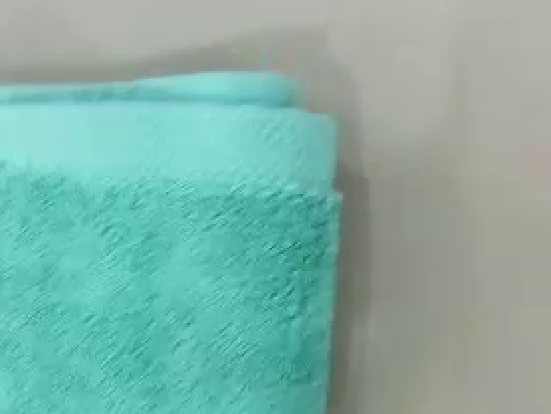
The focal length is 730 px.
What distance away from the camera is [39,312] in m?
0.20

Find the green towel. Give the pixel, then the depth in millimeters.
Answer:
[77, 368], 199 millimeters

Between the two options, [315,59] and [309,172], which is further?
[315,59]

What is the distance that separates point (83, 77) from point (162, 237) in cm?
6.8

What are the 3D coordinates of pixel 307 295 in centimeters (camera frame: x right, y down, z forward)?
(0.8, 2.2, 17.9)

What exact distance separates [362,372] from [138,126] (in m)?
0.09

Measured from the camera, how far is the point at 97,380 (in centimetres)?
19.7

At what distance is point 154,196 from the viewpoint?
0.612 feet

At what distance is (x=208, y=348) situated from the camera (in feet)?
0.61

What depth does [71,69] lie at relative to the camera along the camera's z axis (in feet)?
0.73

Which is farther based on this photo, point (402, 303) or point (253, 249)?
point (402, 303)

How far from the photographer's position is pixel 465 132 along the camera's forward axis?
196mm

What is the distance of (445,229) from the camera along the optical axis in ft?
0.65

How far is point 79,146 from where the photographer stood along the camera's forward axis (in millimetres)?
193

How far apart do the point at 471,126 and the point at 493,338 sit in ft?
0.19

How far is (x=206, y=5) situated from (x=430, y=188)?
0.08 meters

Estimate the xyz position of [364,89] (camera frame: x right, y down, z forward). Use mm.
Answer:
(25, -33, 202)
